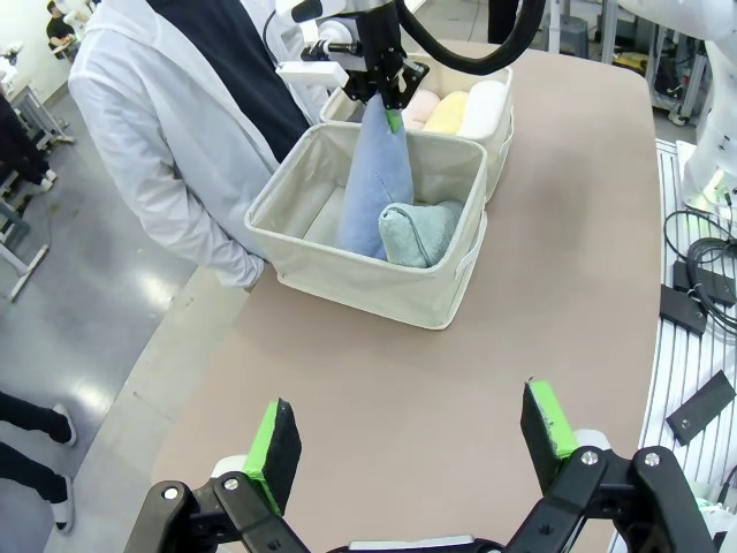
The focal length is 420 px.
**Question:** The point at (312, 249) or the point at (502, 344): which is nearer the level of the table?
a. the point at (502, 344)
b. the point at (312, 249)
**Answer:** a.

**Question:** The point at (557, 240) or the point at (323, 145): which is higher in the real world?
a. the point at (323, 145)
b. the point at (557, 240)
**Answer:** a.

